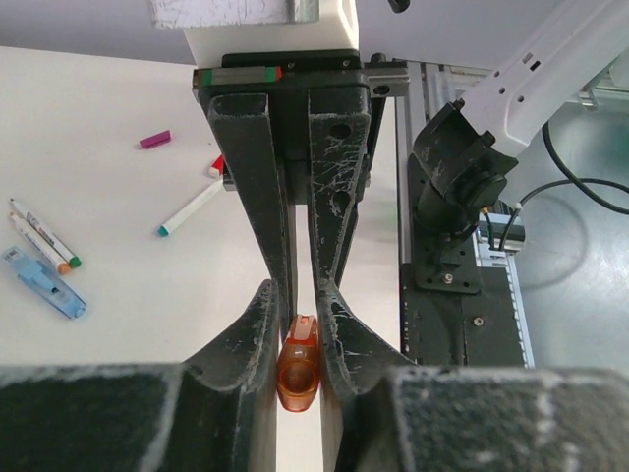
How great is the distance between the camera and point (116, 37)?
670 millimetres

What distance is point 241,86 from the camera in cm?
14.7

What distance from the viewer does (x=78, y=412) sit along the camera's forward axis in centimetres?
3.2

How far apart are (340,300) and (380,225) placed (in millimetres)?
390

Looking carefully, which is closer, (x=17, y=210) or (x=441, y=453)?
(x=441, y=453)

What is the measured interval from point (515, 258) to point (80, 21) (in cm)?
72.1

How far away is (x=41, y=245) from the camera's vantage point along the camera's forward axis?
0.448 metres

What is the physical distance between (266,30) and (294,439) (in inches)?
13.31

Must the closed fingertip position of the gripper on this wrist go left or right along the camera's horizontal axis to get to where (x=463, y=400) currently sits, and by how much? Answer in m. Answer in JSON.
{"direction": "right", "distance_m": 0.017}

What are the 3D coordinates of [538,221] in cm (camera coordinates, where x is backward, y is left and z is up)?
(-52.3, -27.5, 1.8)

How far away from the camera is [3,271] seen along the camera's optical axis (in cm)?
43.7

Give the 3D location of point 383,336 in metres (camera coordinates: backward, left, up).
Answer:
(-0.429, -0.070, -0.102)

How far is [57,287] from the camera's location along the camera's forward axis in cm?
42.5

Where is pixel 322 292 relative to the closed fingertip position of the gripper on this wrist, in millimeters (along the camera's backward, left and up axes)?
(21, -8, 1)

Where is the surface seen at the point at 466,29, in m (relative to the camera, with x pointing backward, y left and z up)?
(-0.635, -0.227, 0.310)

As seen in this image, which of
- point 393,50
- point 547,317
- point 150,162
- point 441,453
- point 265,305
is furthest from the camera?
point 393,50

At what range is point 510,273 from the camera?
47.5cm

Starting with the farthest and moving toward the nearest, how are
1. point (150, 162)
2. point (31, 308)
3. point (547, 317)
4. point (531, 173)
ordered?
point (531, 173), point (150, 162), point (547, 317), point (31, 308)

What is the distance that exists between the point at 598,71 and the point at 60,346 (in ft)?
1.732

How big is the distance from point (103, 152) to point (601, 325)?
61.8 centimetres

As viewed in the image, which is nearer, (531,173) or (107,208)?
(107,208)

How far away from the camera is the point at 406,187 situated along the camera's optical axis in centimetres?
53.8

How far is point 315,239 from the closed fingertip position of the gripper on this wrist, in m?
0.035

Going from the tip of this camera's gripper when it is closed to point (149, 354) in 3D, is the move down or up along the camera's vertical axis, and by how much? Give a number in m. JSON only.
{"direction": "down", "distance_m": 0.096}

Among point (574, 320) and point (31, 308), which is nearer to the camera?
point (31, 308)

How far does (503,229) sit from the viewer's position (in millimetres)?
504

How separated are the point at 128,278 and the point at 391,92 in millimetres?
378
